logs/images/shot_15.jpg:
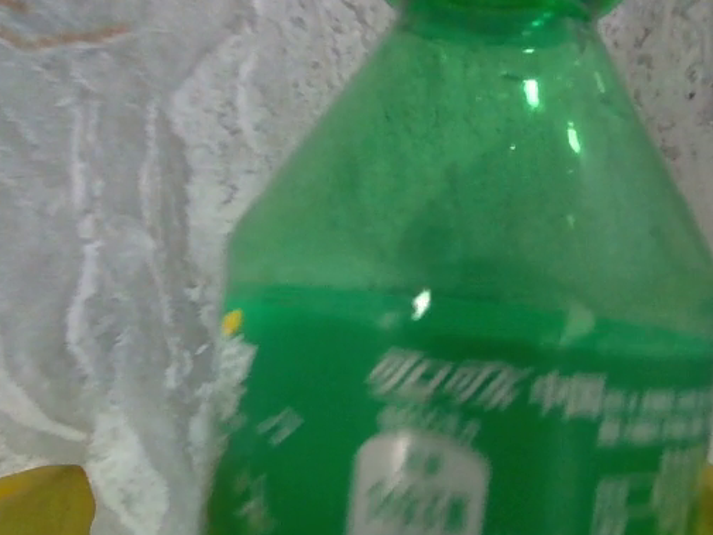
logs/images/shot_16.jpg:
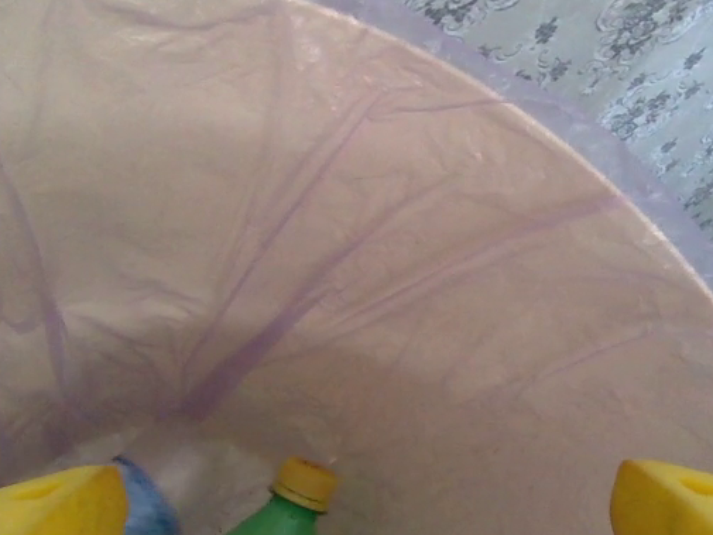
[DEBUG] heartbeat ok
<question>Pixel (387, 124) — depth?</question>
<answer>~177 millimetres</answer>
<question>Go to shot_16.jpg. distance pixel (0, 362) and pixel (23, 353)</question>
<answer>~10 millimetres</answer>
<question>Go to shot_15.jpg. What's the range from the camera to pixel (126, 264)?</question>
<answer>~104 millimetres</answer>
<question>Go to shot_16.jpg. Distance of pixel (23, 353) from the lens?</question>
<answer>~224 millimetres</answer>
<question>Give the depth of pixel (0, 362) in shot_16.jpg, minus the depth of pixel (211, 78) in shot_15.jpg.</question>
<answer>112 millimetres</answer>
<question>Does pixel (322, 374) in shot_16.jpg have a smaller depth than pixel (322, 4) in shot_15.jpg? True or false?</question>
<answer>false</answer>
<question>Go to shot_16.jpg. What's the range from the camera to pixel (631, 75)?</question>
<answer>~311 millimetres</answer>
